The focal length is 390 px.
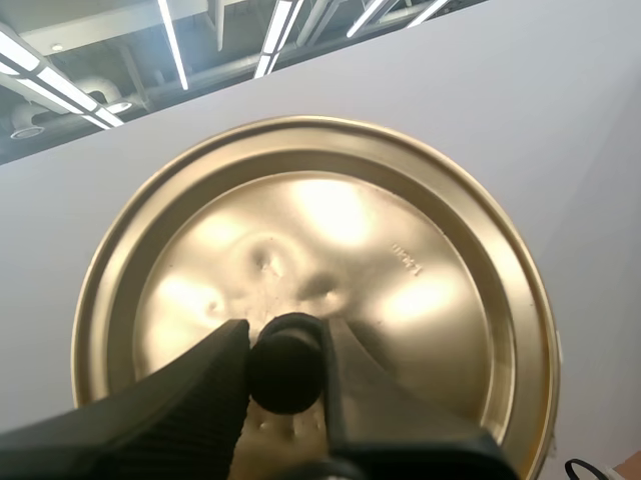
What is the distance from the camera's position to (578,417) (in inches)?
25.22

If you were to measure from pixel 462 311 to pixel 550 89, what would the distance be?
0.54 meters

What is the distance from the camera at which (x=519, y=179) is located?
1.814ft

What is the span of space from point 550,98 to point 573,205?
16.3 cm

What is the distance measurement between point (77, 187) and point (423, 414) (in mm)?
431

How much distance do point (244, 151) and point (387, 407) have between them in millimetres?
115

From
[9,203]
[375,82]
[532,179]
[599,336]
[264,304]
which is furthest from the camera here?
[599,336]

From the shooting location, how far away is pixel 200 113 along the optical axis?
420mm

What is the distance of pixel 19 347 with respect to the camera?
0.40 m

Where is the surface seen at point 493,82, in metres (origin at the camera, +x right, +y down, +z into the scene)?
(0.225, -0.213, 0.526)

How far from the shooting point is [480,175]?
535mm

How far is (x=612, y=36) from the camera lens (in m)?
0.57

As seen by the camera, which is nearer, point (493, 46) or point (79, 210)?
point (79, 210)

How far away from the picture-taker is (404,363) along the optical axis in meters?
0.14

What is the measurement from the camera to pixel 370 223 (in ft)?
0.50

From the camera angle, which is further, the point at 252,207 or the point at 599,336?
the point at 599,336

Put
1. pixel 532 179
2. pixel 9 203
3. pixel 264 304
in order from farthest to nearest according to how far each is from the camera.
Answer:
pixel 532 179 → pixel 9 203 → pixel 264 304

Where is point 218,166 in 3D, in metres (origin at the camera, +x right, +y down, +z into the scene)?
(-0.043, -0.028, 0.153)

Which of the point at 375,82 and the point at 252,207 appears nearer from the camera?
the point at 252,207

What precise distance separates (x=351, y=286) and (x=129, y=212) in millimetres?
90

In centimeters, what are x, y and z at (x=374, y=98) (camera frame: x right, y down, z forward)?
(5.8, -17.5, 48.3)

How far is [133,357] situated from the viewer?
0.15 meters

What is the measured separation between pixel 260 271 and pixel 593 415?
743mm
